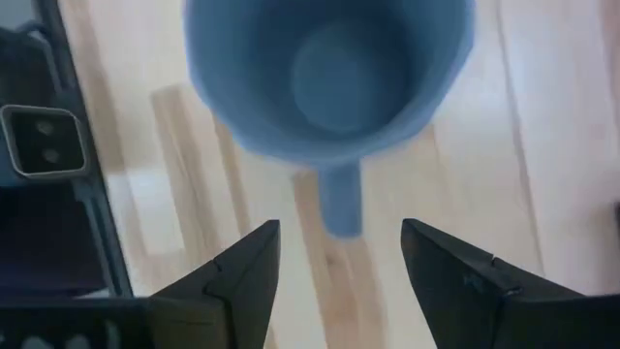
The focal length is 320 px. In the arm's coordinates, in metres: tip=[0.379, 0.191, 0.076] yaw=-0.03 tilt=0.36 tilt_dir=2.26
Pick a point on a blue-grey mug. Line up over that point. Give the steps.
Blue-grey mug: at (324, 74)
Spot straight below the gripper: (362, 195)
Offset right in the image ≈ -0.022 m
Offset up in the image ≈ 0.072 m
Image right, in the arm's axes = (cos(yaw), sin(yaw)) = (cos(-0.03), sin(-0.03)) = (1.000, -0.030)
Image up, in the arm's axes = (-sin(yaw), cos(yaw)) = (0.030, 1.000)
Move = offset right × image right + offset up × image up = -0.022 × (1.000, -0.030) + 0.072 × (0.030, 1.000) = (-0.020, 0.073) m
New position = tip + move = (0.379, 0.191) + (-0.020, 0.073) = (0.359, 0.264) m
Distance to move = √((-0.020)² + 0.073²) = 0.076 m
Lined up before the move (within 0.02 m)? 0.076 ≥ 0.02, so no
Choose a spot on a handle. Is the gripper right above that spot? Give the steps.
Handle: at (339, 177)
Spot straight below the gripper: (362, 195)
Offset right in the image ≈ -0.013 m
Offset up in the image ≈ 0.011 m
Image right, in the arm's axes = (cos(yaw), sin(yaw)) = (cos(-0.03), sin(-0.03)) = (1.000, -0.030)
Image up, in the arm's axes = (-sin(yaw), cos(yaw)) = (0.030, 1.000)
Move = offset right × image right + offset up × image up = -0.013 × (1.000, -0.030) + 0.011 × (0.030, 1.000) = (-0.013, 0.011) m
New position = tip + move = (0.379, 0.191) + (-0.013, 0.011) = (0.366, 0.202) m
Distance to move = √((-0.013)² + 0.011²) = 0.017 m
Lined up (within 0.02 m)? 0.017 < 0.02, so yes
